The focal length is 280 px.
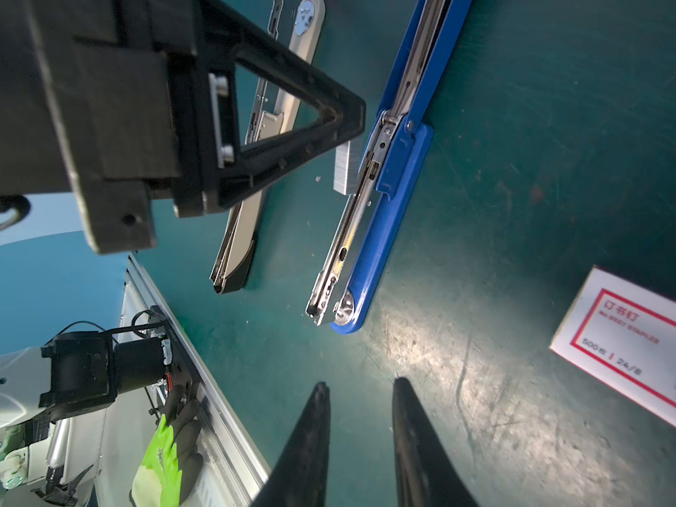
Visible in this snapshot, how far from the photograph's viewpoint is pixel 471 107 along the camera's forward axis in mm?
159

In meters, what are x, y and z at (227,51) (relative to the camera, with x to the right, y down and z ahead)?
(-0.032, -0.055, 0.081)

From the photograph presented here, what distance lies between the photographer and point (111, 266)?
0.65 metres

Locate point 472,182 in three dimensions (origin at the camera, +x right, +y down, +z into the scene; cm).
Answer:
(7.9, -3.9, 15.9)

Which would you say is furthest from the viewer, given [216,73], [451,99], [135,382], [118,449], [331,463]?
[118,449]

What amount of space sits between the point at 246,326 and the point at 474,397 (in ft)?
0.79

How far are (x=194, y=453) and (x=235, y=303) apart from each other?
0.18 m

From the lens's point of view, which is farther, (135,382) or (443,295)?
(135,382)

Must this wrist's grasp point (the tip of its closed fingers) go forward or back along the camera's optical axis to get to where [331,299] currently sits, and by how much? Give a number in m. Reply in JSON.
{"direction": "forward", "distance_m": 0.095}

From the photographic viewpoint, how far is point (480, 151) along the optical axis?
0.512ft

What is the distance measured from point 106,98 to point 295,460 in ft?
0.27

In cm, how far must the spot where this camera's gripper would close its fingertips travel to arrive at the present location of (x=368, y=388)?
12.4

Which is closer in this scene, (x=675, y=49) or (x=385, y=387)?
(x=675, y=49)

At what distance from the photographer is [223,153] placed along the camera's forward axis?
0.284ft

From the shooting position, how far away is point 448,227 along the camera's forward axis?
6.67 inches

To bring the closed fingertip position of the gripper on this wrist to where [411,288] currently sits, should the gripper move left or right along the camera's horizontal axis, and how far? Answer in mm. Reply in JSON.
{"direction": "right", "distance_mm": 44}

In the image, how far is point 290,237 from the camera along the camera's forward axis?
27.5cm

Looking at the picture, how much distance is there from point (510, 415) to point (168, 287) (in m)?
0.51

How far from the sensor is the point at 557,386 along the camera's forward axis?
0.13 metres

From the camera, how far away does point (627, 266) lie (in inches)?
4.53

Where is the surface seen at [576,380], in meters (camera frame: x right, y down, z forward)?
(0.111, 0.055, 0.129)

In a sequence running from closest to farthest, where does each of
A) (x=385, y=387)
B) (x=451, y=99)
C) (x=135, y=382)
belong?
(x=451, y=99) < (x=385, y=387) < (x=135, y=382)

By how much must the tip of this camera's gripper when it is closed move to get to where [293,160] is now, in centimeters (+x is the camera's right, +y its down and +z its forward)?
(-2.3, -7.9, 1.5)

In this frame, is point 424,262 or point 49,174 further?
point 424,262

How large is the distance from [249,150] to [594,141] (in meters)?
0.15

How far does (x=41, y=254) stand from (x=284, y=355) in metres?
0.59

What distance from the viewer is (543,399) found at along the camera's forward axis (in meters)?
0.14
